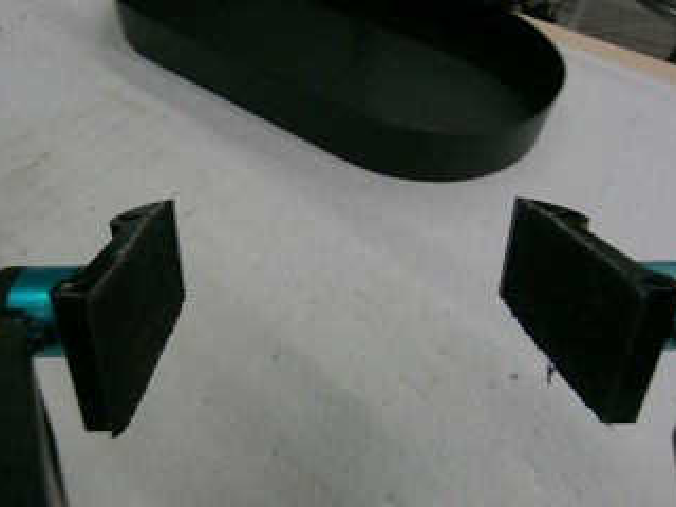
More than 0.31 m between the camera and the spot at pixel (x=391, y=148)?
nope
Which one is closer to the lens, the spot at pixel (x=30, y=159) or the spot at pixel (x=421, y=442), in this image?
spot at pixel (x=421, y=442)
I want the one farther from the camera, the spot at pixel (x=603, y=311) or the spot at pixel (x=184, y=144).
spot at pixel (x=184, y=144)
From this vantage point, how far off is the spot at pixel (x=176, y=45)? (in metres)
0.255
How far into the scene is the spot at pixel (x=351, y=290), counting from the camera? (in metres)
0.188
